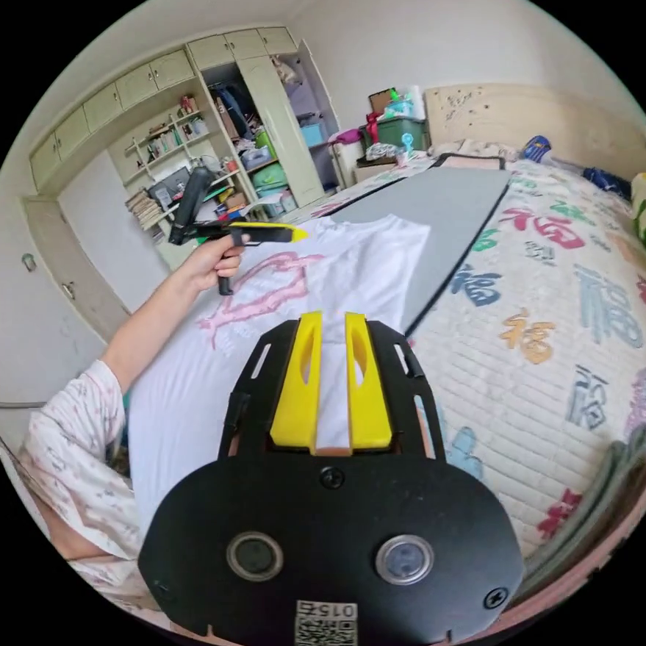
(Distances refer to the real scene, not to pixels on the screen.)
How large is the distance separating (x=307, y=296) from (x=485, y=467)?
45.8 centimetres

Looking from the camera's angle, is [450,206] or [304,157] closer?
[450,206]

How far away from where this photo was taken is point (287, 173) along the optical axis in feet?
9.51

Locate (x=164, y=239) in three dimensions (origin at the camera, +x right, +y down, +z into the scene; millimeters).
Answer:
(-2359, -1205, 2405)

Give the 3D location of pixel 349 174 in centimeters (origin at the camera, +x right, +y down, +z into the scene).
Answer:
(37.2, -220.9, 259.3)

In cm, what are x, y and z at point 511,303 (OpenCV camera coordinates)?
(34.1, -3.3, 27.6)

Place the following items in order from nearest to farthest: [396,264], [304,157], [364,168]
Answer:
1. [396,264]
2. [364,168]
3. [304,157]

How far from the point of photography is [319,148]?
119.90 inches

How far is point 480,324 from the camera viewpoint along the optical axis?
0.932 feet

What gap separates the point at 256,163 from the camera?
261.8cm

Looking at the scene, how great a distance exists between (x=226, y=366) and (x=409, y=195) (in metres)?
0.99

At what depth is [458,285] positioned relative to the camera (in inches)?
13.99

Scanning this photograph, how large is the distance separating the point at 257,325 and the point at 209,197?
3312 millimetres

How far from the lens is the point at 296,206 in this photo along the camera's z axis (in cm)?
337.7

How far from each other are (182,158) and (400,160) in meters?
3.48

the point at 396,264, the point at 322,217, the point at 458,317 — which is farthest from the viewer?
the point at 322,217

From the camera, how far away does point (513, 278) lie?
30.7 cm

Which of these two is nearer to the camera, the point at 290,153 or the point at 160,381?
the point at 160,381

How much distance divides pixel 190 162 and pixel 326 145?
248.8 cm

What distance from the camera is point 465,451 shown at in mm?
183

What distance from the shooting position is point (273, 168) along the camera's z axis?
2.80m

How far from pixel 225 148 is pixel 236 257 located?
11.086 ft
